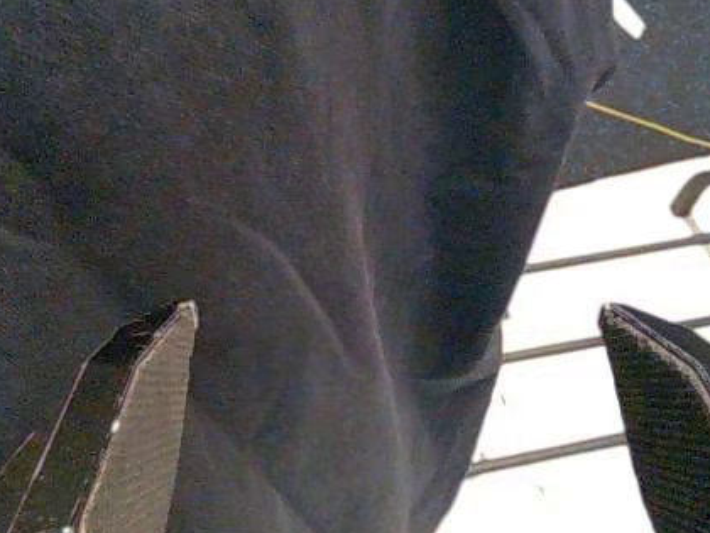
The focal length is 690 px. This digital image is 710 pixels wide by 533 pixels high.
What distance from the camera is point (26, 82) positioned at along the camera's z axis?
9.9 cm

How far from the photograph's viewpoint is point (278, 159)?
14.3cm

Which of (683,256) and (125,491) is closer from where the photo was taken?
(125,491)

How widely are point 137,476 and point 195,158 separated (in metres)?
0.063

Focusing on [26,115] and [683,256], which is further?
[683,256]

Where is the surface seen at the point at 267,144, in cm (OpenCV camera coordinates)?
(-1.8, -2.5, 13.9)

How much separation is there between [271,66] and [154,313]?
5.7cm

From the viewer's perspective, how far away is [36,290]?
112 mm

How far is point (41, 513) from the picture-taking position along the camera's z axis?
6.9 centimetres

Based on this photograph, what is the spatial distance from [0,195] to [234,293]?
55mm

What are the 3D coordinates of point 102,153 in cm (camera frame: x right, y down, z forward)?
(-4.2, -1.9, 11.3)

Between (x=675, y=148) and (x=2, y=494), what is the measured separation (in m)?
1.036

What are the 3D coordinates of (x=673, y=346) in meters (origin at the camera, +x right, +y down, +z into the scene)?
(0.042, 0.010, 0.092)

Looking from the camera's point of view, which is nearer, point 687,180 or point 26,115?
point 26,115

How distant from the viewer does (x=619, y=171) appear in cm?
94.8

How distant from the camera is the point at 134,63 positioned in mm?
109

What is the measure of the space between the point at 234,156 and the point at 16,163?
0.134 feet

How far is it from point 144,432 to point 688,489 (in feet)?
0.219

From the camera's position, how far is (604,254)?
2.891 ft

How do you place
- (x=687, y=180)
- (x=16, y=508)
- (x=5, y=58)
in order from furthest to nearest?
(x=687, y=180)
(x=5, y=58)
(x=16, y=508)

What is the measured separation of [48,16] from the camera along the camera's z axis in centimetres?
9.7

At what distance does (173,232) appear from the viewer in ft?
0.429

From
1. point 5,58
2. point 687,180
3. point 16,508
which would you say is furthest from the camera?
point 687,180
